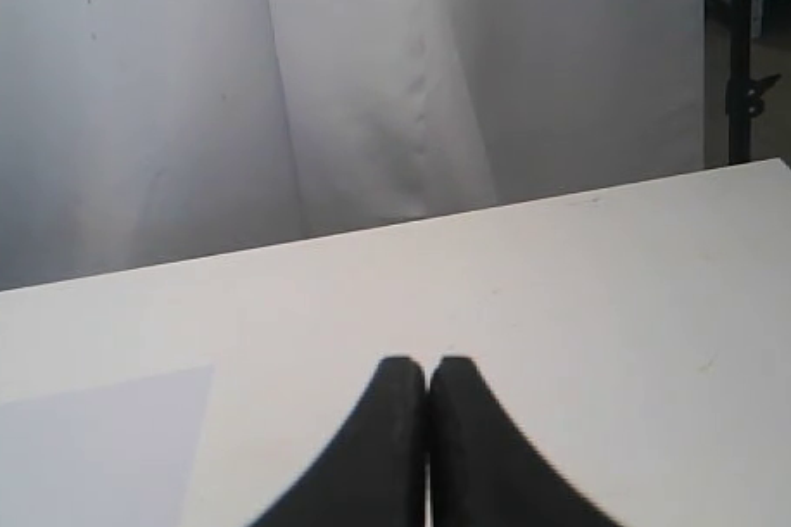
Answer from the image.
Does the hand have to go higher or lower in its camera image to point at the paper at x=23, y=517?
Answer: down
find the forward offset of the paper at x=23, y=517 from the fingertips along the gripper's pointing direction
Answer: ~11.0 inches
Tell me if the paper at x=23, y=517 is further right than the fingers. True or false?
Answer: false
